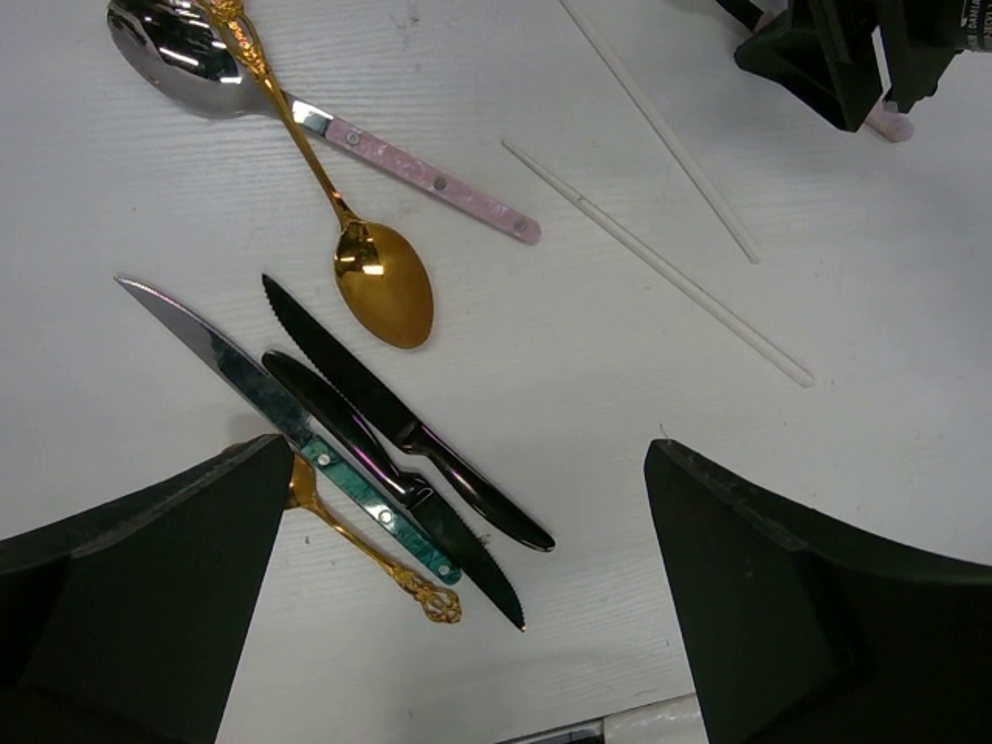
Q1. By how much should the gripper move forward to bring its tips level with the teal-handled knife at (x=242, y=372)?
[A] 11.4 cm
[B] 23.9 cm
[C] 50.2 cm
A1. [A]

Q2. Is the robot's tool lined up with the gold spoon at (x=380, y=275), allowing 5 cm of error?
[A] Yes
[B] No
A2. [B]

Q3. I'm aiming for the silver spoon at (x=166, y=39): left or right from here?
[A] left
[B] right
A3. [A]

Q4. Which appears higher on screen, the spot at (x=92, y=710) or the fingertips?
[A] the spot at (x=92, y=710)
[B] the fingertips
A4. [B]

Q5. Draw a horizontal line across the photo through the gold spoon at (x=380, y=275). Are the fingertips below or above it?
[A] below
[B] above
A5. [A]

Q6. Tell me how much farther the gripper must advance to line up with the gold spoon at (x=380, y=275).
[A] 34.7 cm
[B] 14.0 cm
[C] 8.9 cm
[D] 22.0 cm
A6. [B]

